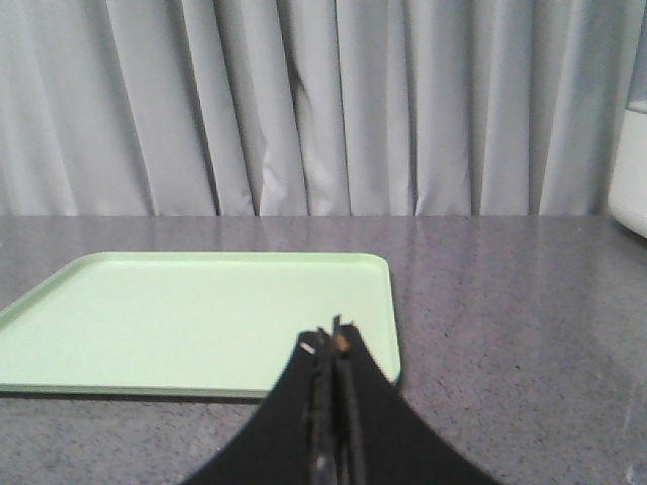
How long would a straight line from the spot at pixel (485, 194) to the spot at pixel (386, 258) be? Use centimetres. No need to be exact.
25 cm.
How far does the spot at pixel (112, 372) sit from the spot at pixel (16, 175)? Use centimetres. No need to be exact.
59 cm.
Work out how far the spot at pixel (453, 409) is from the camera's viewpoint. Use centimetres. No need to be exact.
35 cm.
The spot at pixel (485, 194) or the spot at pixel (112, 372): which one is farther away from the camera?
The spot at pixel (485, 194).
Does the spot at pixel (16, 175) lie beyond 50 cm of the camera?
Yes.
